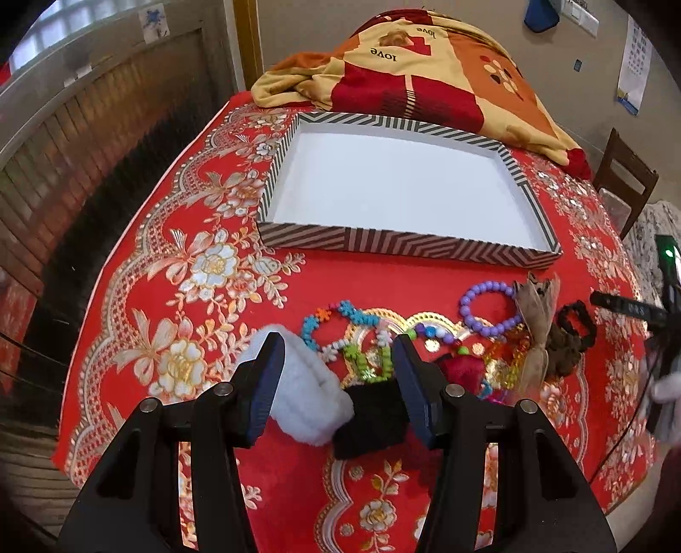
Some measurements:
distance from camera to the striped box at (409, 245) in millimeters? Tell me briefly.

Estimated at 226 mm.

distance from camera to the jewelry at (430, 340) in millimeters? Tell me briefly.

Estimated at 204 mm.

distance from camera to the spot at pixel (263, 194) in millimeters? Tell me briefly.

Estimated at 230 mm.

distance from camera to the patterned blanket at (426, 72) in millimeters? Tell me briefly.

Estimated at 371 mm.

distance from camera to the tan bow clip at (536, 323) in millimeters? Tell me briefly.

Estimated at 173 mm.

distance from camera to the spot at pixel (455, 103) in millimeters? Tell me briefly.

Estimated at 353 mm.

distance from camera to the spot at pixel (396, 144) in millimeters? Answer in a sentence.

The camera is 339 mm from the spot at pixel (396, 144).

